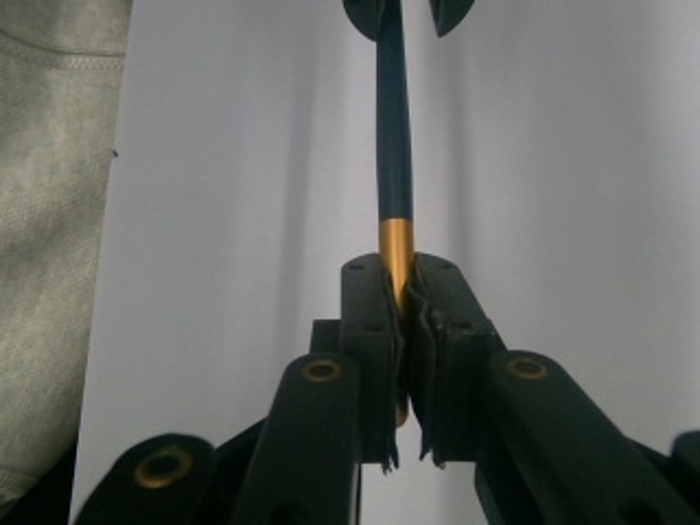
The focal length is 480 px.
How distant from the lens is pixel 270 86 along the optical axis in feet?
0.663

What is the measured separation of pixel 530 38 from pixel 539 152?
4.9cm

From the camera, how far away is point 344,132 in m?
0.197

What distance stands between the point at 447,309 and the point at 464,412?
1.6 cm

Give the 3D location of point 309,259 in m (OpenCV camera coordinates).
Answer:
(-0.016, -0.001, 0.191)

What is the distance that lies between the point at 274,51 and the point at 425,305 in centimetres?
16.3

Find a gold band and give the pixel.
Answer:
[397, 235]

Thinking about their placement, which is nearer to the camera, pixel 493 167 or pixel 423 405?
pixel 423 405

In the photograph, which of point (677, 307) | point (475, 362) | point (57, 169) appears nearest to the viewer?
point (475, 362)

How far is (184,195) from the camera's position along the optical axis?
199 mm

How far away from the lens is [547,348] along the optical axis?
0.179 metres

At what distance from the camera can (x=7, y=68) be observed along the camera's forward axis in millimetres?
225

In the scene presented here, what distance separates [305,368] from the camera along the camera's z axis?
0.069 m

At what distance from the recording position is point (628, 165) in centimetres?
18.6

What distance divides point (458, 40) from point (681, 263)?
0.125 metres

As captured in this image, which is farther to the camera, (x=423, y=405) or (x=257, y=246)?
(x=257, y=246)

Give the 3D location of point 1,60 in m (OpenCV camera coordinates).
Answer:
(-0.163, -0.095, 0.223)

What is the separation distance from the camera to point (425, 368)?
0.079 metres
